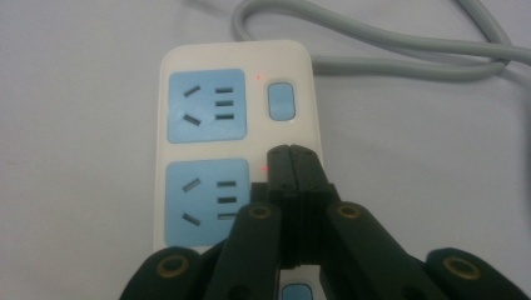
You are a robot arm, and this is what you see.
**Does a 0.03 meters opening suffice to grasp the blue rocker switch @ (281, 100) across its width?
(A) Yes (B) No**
(A)

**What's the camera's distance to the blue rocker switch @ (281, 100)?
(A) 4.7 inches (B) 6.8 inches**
(A)

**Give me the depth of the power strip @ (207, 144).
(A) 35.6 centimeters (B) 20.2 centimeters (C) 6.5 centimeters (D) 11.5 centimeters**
(D)

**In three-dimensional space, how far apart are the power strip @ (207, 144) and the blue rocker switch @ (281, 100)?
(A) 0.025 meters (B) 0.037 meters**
(B)

